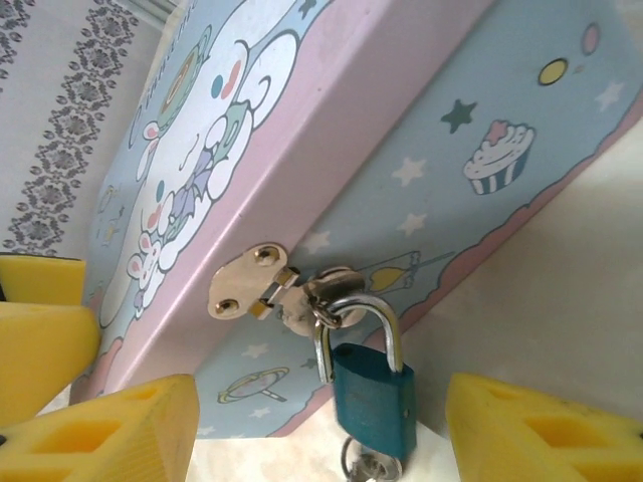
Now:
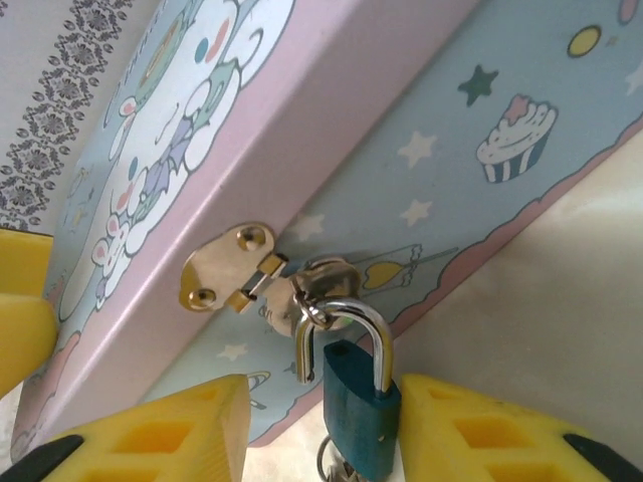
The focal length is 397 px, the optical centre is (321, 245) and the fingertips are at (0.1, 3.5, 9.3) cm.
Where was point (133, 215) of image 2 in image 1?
[163, 235]
